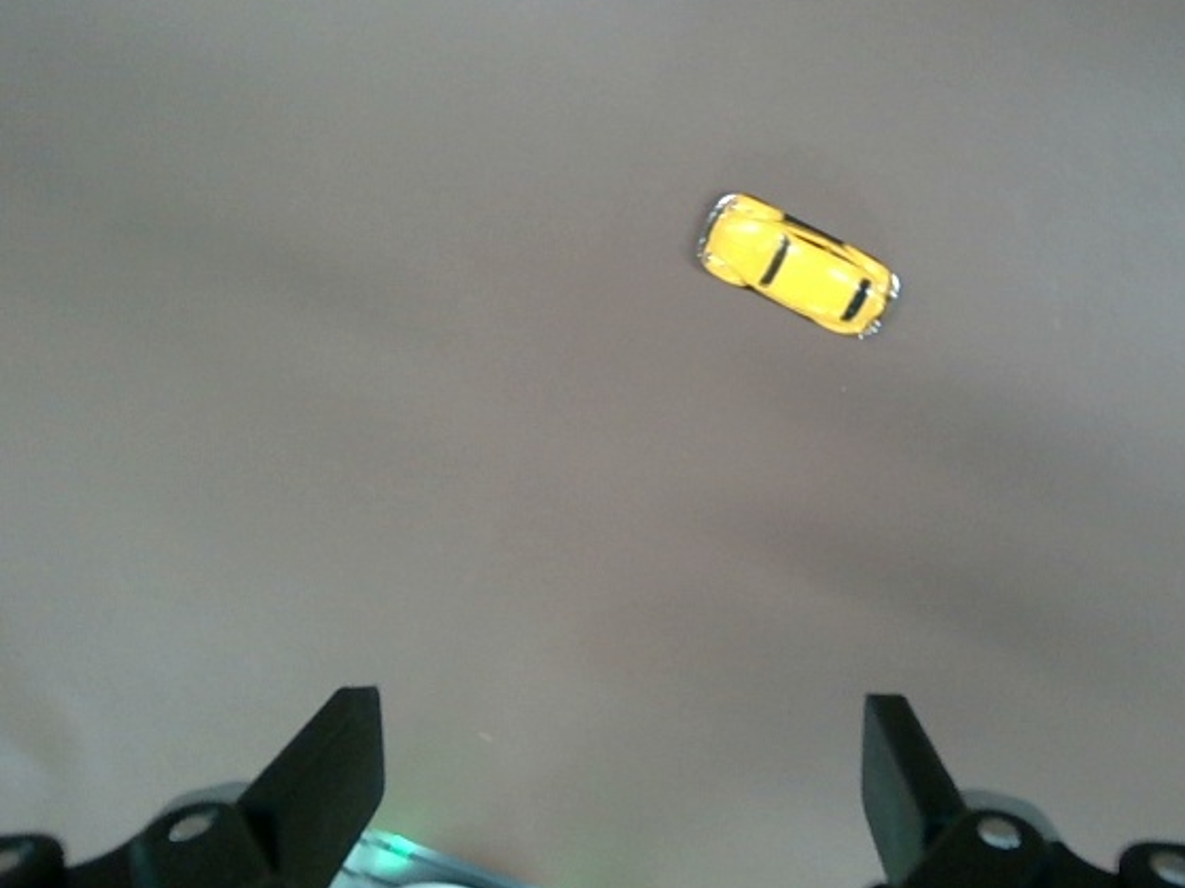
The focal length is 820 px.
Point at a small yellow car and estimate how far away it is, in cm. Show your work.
Pixel: (798, 268)
Opposite edges: (705, 223), (885, 310)
Span in the image = √((885 - 705)² + (310 - 223)²) = 200 px
True span ≈ 11.1 cm
Distance from the camera = focal length · true span / span in the image = 820 · 11.1 / 200 = 45.5 cm
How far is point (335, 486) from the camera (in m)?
0.534
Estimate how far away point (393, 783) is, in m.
0.613
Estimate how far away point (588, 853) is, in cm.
62.4
